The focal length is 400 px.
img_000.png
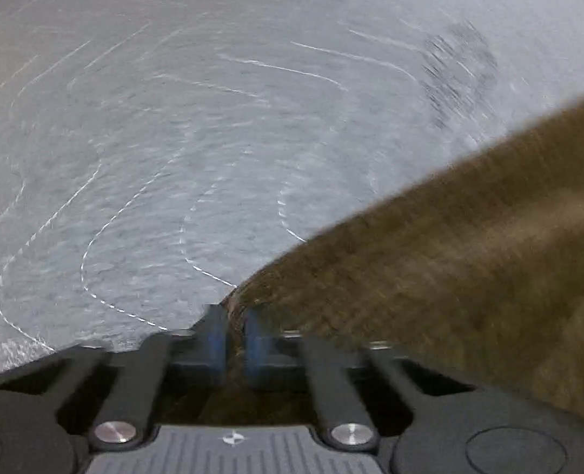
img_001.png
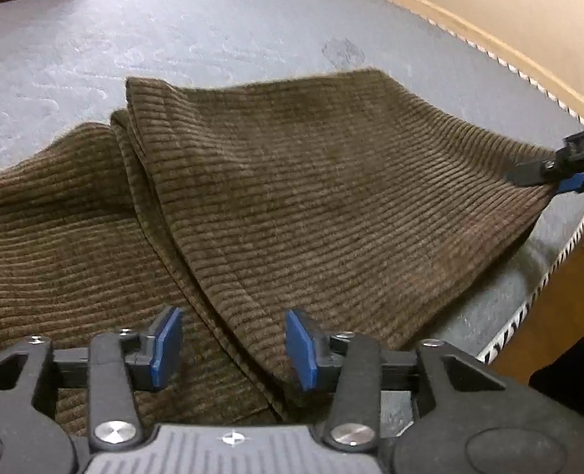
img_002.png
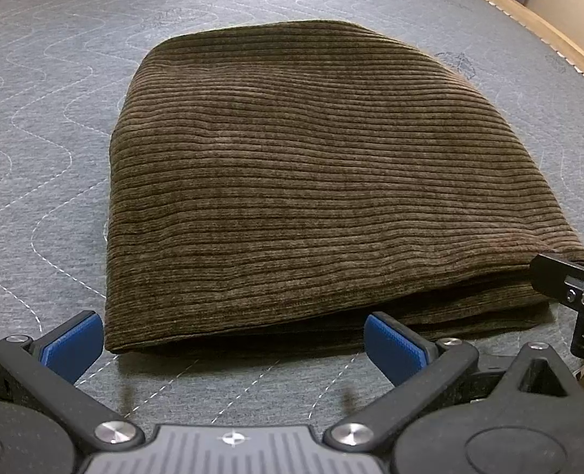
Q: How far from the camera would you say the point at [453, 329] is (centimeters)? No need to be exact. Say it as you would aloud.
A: twenty-six centimetres
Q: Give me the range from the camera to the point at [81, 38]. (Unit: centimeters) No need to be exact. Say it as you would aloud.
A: forty-seven centimetres
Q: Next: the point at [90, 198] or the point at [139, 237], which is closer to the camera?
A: the point at [139, 237]
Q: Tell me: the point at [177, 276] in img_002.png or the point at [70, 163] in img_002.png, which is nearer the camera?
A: the point at [177, 276] in img_002.png
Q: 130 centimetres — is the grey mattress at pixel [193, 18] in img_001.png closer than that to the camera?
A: yes
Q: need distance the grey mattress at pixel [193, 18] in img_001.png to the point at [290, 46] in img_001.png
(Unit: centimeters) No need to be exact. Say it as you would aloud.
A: twenty centimetres
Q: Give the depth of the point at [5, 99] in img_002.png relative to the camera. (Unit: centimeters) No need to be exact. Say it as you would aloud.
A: thirty-six centimetres
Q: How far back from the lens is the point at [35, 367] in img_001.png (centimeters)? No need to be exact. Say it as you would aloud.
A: eight centimetres
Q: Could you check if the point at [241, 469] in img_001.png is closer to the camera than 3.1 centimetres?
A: no
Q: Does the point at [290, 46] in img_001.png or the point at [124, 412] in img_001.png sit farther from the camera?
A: the point at [290, 46] in img_001.png
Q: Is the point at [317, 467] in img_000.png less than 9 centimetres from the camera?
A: yes
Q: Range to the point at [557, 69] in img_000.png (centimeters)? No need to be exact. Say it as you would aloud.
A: thirty-three centimetres
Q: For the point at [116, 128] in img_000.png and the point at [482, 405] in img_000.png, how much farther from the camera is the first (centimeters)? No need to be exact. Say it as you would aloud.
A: twenty centimetres
